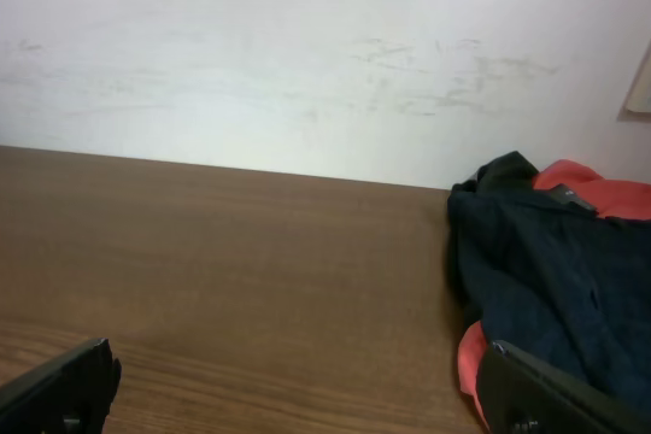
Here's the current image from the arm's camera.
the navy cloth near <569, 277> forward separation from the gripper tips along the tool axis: 21.0 cm
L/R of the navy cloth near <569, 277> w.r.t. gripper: right
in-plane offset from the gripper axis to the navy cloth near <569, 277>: right by 23.2 cm / down by 11.5 cm
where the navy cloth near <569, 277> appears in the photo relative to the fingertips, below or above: above
